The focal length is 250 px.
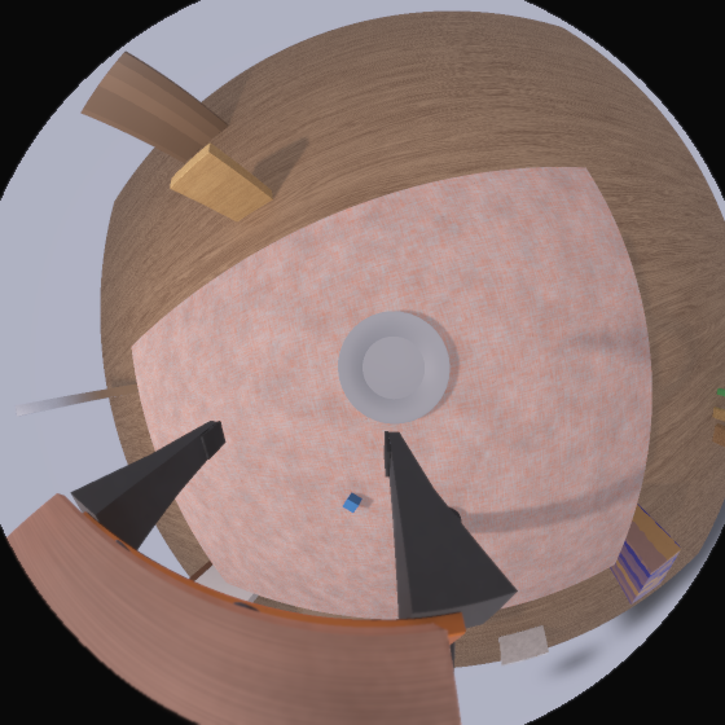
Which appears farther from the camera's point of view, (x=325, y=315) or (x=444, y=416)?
(x=325, y=315)

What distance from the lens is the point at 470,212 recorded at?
0.336 metres

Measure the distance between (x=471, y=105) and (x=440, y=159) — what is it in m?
0.699

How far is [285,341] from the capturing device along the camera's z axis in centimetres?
44.1

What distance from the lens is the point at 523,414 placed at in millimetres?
342

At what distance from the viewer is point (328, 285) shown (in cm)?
41.1

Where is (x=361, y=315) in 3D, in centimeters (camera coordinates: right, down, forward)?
(-0.1, -7.7, 40.0)

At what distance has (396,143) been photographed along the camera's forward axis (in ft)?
3.630

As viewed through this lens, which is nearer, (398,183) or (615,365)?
(615,365)

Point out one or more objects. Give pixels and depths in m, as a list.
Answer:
- cube (352, 502): 0.407 m
- plate (394, 367): 0.389 m

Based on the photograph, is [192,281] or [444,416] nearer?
[444,416]

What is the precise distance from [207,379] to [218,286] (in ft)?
0.722

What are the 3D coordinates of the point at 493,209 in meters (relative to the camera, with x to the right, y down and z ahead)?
(0.225, -0.262, 0.324)

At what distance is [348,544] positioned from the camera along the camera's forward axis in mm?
448

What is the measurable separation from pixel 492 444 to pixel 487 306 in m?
0.228

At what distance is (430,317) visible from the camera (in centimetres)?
37.2

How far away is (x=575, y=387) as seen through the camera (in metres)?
0.312

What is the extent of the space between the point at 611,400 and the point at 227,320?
0.799 meters
